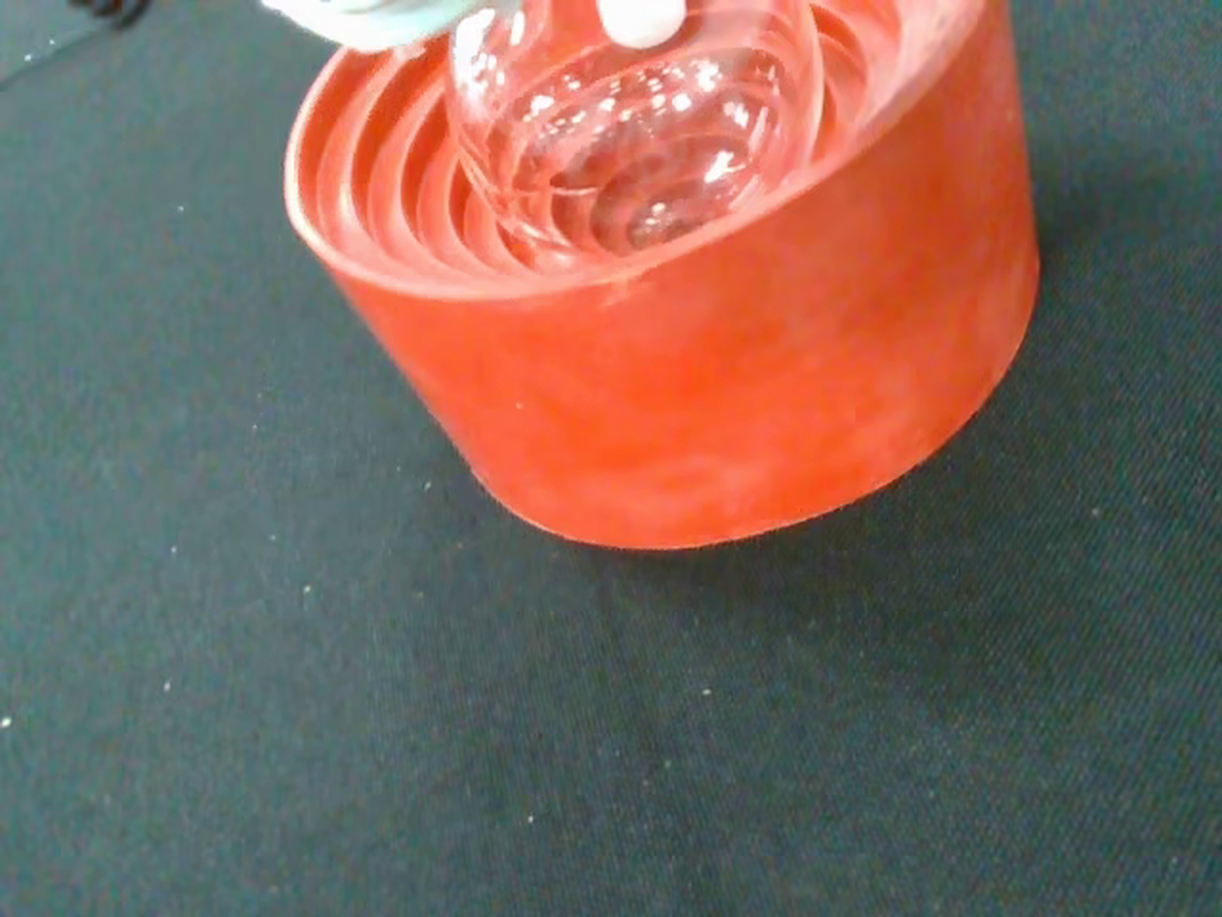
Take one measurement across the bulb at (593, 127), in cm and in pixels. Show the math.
Actual span ≈ 4.9 cm
Opposite edges: (451, 127), (816, 127)
Span in the image = 816 - 451 = 365 px
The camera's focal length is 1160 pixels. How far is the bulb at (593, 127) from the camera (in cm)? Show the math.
Depth = focal length × actual span / span in the image = 1160 × 4.9 / 365 = 15.6 cm
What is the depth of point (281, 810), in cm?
15.7
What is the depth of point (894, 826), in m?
0.13
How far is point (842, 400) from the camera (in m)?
0.14
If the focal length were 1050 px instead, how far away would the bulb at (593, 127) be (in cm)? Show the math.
Depth = focal length × actual span / span in the image = 1050 × 4.9 / 365 = 14.1 cm
